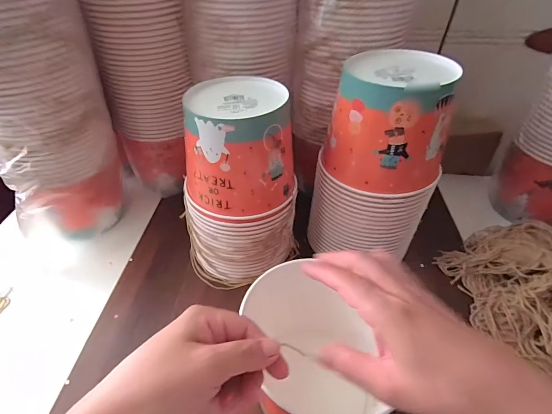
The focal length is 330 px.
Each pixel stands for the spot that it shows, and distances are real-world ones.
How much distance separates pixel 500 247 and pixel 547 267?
0.186ft

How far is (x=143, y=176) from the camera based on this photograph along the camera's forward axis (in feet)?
2.113

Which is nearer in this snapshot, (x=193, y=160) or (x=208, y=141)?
(x=208, y=141)

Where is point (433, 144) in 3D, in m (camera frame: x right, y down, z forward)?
(0.185, -0.074, 0.418)

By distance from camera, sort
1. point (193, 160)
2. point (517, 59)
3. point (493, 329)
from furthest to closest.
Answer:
1. point (517, 59)
2. point (493, 329)
3. point (193, 160)

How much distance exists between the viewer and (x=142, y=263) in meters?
0.539

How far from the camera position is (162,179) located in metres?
0.656

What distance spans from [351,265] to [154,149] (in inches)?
19.48

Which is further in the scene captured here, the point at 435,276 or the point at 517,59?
the point at 517,59

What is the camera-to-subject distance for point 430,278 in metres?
0.550

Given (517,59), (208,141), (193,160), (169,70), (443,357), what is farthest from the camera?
(517,59)

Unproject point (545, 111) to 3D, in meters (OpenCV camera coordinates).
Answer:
(0.400, -0.143, 0.545)

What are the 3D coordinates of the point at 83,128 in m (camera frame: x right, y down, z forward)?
(-0.287, -0.117, 0.467)

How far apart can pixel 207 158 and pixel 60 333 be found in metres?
0.329

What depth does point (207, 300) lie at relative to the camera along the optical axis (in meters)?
0.504

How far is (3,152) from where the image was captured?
0.427 metres

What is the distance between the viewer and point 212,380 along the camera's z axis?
0.200m

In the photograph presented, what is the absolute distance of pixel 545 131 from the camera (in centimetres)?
55.6

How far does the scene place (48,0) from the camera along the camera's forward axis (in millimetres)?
385

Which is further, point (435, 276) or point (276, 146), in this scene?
point (435, 276)

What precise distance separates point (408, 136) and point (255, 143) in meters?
0.173

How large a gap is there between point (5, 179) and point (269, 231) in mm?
391

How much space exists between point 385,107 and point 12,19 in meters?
0.443
